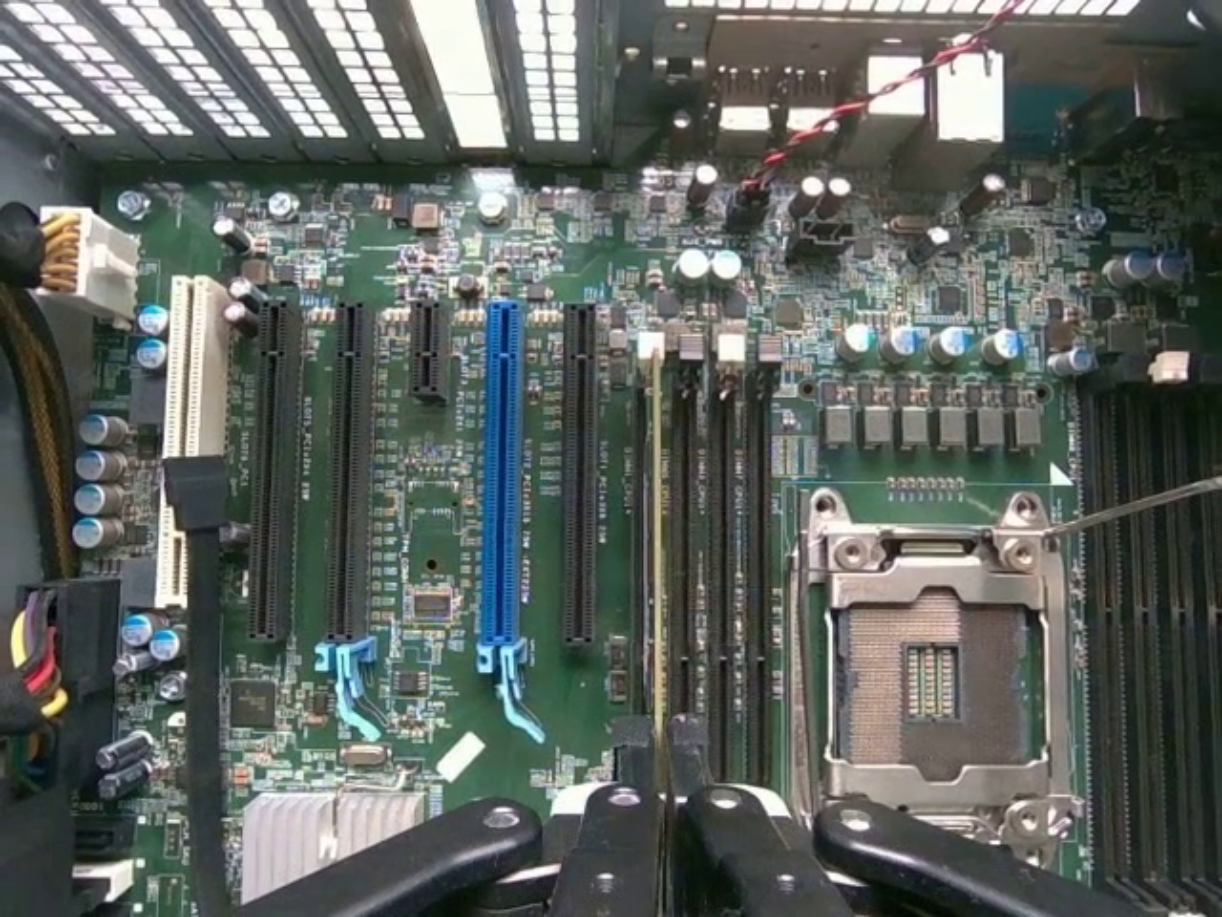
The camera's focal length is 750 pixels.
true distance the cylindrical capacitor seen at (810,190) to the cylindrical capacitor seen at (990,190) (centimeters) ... 5
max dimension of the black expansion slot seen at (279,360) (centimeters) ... 9
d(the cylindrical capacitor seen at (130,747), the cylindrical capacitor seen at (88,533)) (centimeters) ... 6
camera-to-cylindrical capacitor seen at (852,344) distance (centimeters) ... 20
